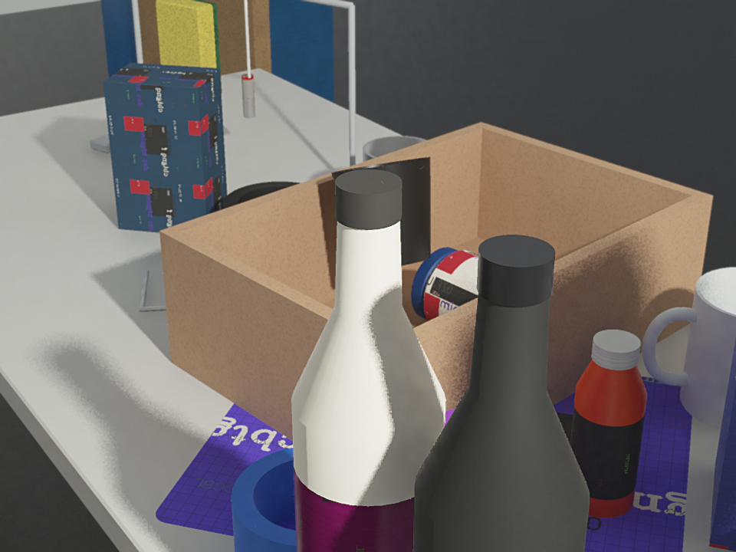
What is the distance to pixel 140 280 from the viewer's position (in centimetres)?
109.7

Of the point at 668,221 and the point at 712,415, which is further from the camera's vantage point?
the point at 668,221

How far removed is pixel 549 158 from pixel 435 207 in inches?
4.70

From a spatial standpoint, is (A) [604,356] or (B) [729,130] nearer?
(A) [604,356]

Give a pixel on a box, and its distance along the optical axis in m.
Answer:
(165, 144), 1.147 m

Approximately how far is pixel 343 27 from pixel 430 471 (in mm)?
4472

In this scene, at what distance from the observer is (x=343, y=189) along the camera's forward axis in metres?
0.51

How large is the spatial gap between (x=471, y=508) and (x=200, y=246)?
1.503 ft

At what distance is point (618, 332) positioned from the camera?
0.75m

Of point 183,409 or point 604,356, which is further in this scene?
point 183,409

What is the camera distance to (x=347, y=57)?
441.6 cm

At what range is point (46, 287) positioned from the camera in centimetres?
108.3

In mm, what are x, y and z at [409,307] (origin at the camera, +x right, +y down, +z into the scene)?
(37, 29, 1040)

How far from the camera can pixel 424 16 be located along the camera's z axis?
4.99 metres

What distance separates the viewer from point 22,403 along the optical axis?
914mm

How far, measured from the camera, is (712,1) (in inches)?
206.07

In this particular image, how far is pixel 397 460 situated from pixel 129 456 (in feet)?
1.17

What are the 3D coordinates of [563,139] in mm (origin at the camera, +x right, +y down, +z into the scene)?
(608, -424, 3593)
